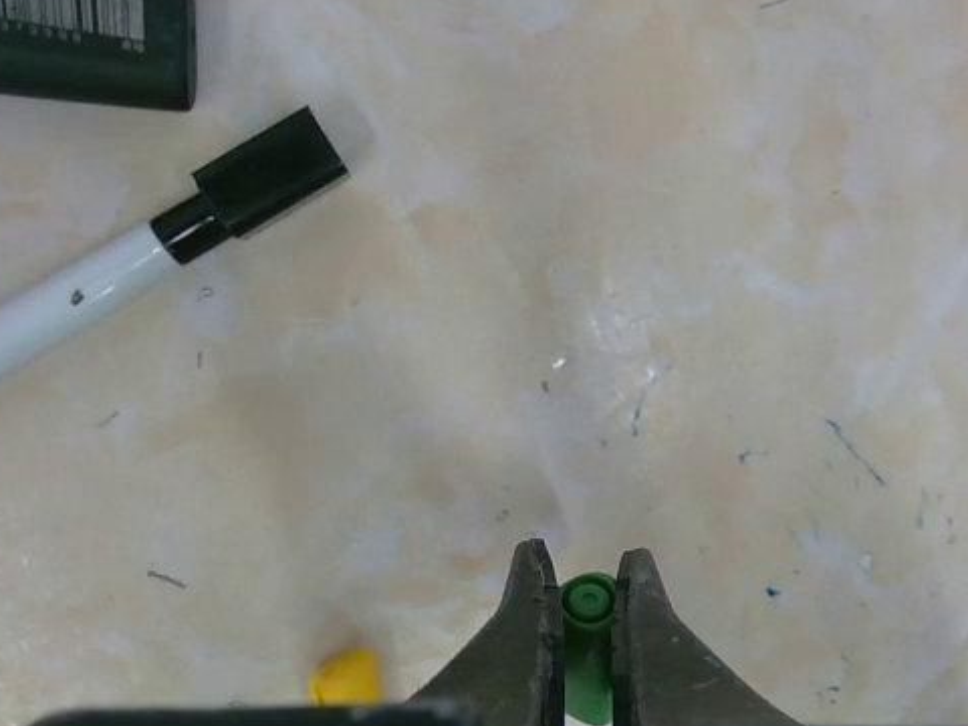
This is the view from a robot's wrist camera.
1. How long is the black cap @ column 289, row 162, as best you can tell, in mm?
33mm
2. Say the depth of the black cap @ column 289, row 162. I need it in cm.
13.3cm
